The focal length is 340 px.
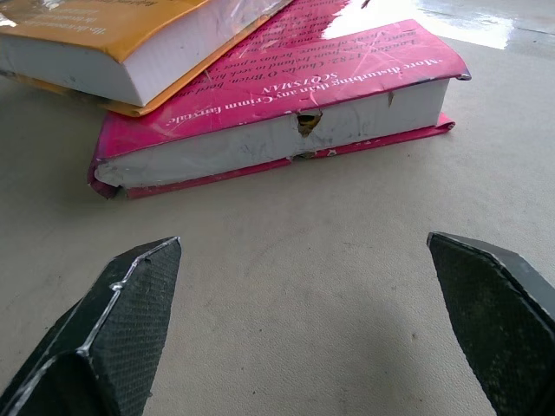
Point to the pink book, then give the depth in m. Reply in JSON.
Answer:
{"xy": [286, 112], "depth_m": 0.138}

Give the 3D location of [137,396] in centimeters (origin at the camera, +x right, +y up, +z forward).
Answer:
(-2.8, -3.9, 6.9)

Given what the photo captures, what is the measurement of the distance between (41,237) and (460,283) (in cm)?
15.8

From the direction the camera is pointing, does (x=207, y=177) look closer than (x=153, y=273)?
No

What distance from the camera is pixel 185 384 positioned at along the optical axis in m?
0.10

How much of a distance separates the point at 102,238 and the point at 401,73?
144 millimetres

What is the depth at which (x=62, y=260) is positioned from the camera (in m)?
0.14

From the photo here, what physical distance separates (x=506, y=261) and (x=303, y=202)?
82 millimetres

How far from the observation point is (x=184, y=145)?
5.55 inches

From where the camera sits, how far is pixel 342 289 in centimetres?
11.6

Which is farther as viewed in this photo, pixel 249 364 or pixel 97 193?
pixel 97 193

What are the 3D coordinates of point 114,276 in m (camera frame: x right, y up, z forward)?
(-0.033, -0.014, 0.070)

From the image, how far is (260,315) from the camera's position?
0.11m

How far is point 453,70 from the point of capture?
0.458 ft

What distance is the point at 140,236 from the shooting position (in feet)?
0.46

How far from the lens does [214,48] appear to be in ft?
0.56

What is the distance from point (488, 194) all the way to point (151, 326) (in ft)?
0.43
